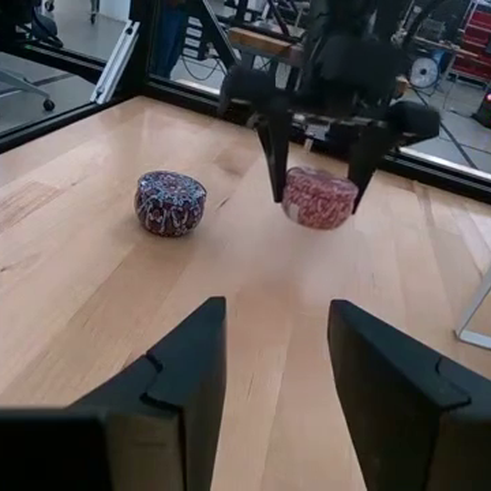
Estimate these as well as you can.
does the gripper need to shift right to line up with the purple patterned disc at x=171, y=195 No
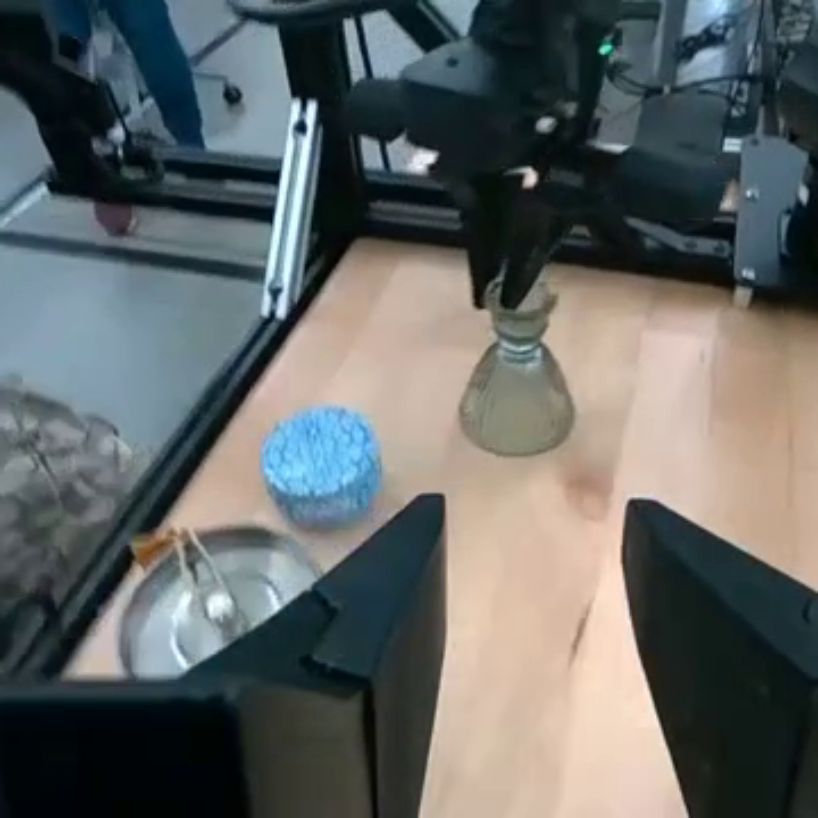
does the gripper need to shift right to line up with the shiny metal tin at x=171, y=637 No
